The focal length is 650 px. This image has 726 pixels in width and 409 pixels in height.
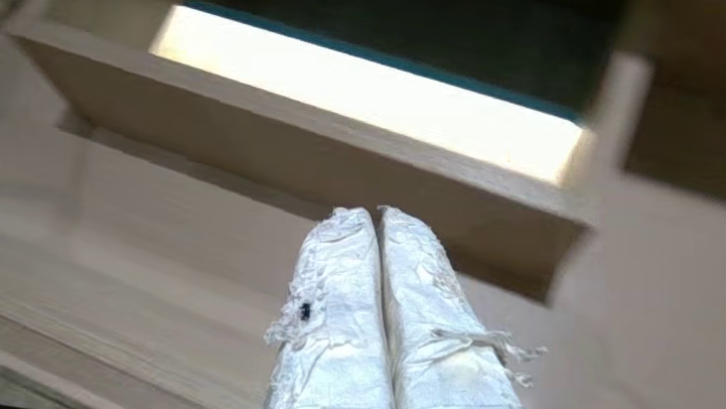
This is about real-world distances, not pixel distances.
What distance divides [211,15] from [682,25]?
428 millimetres

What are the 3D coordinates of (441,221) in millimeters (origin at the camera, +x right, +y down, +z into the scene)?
(57, 13, 500)

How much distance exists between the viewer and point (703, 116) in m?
0.591

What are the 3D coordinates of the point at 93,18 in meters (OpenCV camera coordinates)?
(-0.224, -0.153, 0.537)

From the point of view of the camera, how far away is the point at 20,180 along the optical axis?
54.4 centimetres

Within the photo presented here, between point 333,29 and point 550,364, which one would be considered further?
point 333,29

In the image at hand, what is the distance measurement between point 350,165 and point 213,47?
26.6 centimetres

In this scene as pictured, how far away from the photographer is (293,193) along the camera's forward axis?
54.4 centimetres

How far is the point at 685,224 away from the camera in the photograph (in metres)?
0.552

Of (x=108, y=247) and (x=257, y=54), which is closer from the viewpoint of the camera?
(x=108, y=247)

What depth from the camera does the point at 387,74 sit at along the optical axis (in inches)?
25.59

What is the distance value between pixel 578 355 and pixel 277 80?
0.370 m

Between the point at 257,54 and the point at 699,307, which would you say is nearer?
the point at 699,307

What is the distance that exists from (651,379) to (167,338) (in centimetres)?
37.0

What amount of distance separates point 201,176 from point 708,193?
1.389 ft

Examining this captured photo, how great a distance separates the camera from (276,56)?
65.6cm

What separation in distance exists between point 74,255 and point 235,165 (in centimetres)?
15.1

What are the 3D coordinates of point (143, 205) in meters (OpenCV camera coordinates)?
(-0.185, 0.000, 0.535)

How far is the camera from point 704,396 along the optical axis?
0.488 meters

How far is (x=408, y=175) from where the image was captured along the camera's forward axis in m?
0.458

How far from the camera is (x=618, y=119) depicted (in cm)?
46.4
